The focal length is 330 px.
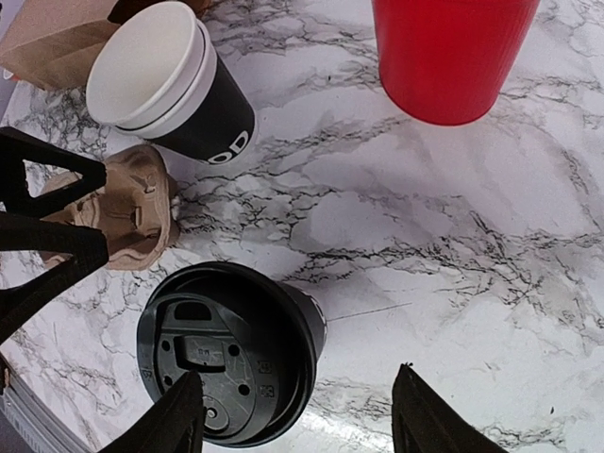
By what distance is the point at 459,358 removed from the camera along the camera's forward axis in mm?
201

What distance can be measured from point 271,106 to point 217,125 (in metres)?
0.082

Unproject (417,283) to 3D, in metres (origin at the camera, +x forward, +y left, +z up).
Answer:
(0.219, -0.088, -0.043)

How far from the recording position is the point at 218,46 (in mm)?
305

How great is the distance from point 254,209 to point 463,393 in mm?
218

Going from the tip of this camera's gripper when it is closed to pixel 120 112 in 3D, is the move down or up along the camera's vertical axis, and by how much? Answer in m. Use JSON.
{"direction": "up", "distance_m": 0.113}

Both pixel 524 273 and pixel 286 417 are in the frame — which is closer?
pixel 286 417

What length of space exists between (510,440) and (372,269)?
0.183 m

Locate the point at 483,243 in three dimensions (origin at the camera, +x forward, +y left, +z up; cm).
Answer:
(20.9, -13.7, -1.5)

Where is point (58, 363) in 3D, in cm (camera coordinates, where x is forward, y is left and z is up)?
(30.7, 29.5, -17.5)

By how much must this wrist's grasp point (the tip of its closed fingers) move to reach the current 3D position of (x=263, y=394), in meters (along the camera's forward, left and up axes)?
(0.016, 0.012, -0.011)

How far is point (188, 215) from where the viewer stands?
10.99 inches

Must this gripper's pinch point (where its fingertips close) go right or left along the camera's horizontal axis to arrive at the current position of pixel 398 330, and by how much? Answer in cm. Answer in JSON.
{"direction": "right", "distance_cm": 7.4}

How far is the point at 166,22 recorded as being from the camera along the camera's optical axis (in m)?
0.159

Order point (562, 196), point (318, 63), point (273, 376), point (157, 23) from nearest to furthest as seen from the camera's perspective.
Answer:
point (273, 376), point (157, 23), point (562, 196), point (318, 63)

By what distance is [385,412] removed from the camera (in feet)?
0.682

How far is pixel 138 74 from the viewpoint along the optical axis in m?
0.157

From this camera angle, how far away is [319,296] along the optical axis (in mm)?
237

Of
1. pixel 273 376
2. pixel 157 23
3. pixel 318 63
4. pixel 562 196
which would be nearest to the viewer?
pixel 273 376

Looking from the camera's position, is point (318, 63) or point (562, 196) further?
point (318, 63)

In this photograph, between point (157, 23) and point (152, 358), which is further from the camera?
point (157, 23)

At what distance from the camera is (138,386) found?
268 millimetres

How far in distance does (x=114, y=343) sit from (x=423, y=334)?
0.288 metres

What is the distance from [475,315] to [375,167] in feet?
0.438

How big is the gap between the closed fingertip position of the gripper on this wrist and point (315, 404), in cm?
15.6

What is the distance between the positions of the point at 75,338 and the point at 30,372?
0.148 m

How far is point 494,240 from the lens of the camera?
20.7 cm
